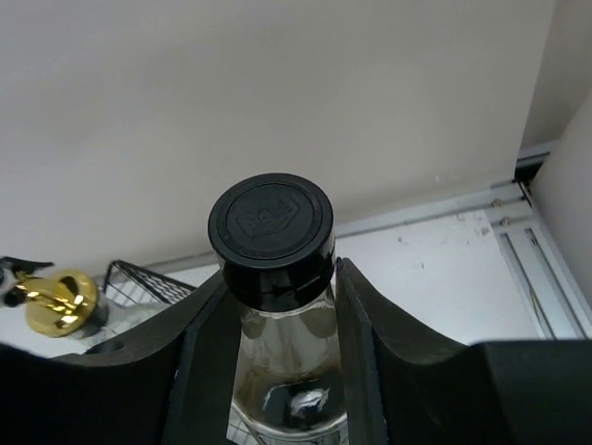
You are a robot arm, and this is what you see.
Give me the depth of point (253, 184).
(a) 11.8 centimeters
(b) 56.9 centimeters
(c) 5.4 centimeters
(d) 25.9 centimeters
a

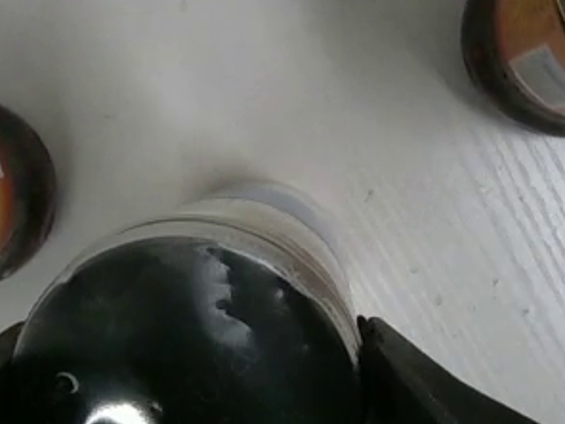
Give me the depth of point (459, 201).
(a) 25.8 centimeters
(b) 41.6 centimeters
a

